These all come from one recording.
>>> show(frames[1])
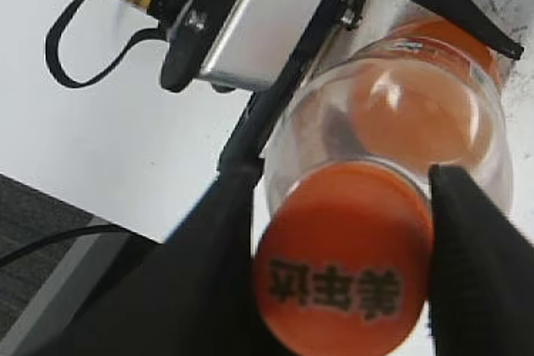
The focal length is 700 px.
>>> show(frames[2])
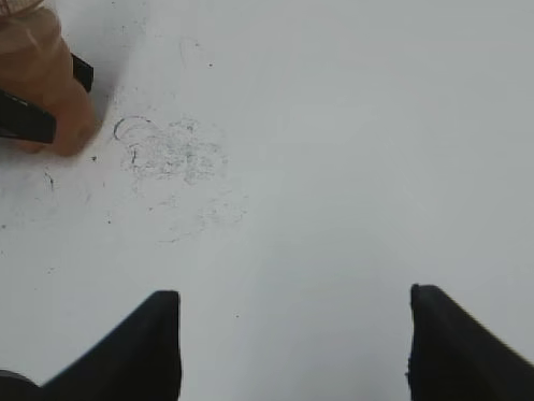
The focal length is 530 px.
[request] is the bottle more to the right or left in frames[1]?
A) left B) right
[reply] B
